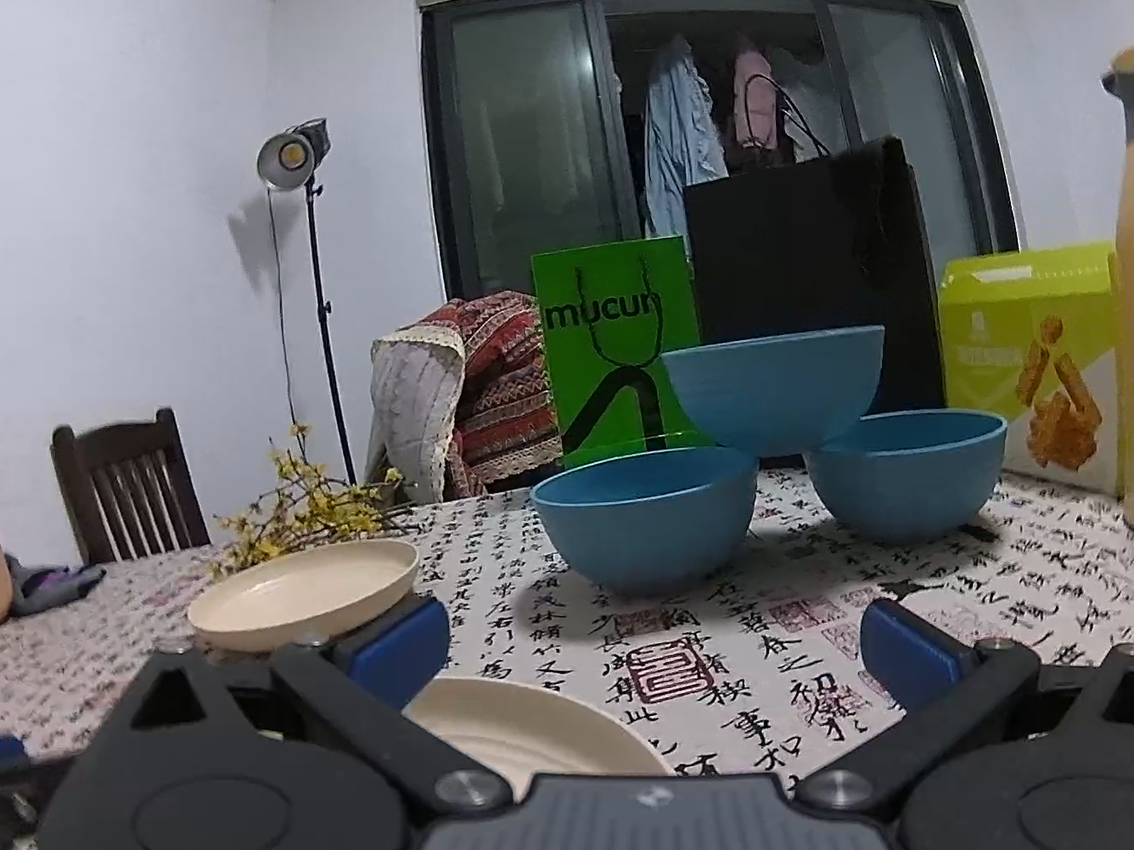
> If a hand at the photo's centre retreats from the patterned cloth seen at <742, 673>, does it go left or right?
left
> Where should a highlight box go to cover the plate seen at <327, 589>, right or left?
left
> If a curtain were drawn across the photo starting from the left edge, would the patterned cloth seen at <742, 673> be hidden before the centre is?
no
